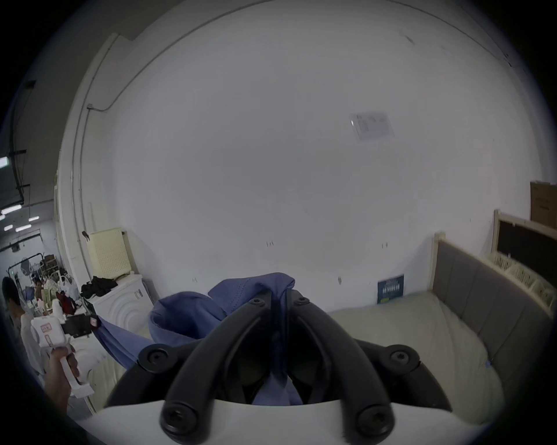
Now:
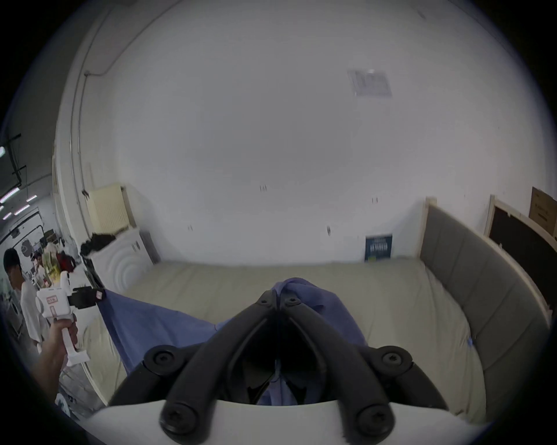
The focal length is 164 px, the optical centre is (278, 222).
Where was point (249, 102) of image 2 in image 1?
[249, 151]
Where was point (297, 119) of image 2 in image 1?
[300, 168]
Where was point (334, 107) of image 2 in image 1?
[337, 152]
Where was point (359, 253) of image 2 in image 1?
[371, 297]
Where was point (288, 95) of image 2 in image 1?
[289, 143]
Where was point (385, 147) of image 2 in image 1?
[391, 188]
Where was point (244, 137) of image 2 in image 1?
[246, 189]
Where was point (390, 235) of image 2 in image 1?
[401, 276]
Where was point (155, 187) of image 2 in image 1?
[157, 236]
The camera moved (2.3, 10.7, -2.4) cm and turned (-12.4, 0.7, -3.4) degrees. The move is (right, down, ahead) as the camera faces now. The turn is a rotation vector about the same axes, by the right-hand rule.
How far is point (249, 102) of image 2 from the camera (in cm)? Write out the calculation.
Same point in image 1: (249, 151)
Lens distortion: too large to triangulate
Estimated depth ≈ 73.9 cm
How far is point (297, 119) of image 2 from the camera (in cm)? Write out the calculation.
Same point in image 1: (300, 168)
Lens distortion: too large to triangulate
Estimated depth ≈ 73.6 cm
